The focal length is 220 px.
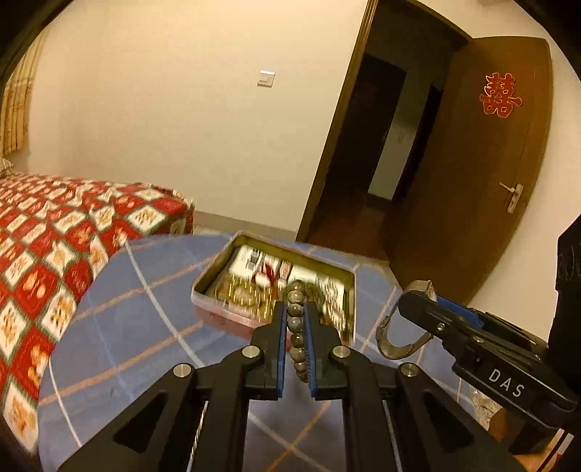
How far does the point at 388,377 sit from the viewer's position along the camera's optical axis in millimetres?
65

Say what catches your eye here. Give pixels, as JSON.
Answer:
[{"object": "dark beaded bracelet", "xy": [296, 327]}]

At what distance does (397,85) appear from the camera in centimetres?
215.4

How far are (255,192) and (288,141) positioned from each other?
392 mm

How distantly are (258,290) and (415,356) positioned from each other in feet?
0.851

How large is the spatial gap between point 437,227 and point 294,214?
3.195ft

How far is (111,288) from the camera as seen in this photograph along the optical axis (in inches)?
9.08

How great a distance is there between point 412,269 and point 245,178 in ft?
4.245

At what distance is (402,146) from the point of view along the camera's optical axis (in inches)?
104.63

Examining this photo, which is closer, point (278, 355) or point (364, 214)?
point (278, 355)

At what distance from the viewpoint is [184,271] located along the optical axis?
31.1cm

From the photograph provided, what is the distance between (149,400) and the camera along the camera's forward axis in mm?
48

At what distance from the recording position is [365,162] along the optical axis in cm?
281.2

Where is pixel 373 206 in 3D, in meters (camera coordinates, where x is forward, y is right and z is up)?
(3.020, 1.149, 0.622)

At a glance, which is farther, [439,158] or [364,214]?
[364,214]

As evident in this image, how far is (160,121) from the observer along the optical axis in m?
1.081

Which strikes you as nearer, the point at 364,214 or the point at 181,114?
the point at 181,114

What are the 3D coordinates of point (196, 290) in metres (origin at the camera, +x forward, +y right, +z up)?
(0.248, -0.116, -0.048)
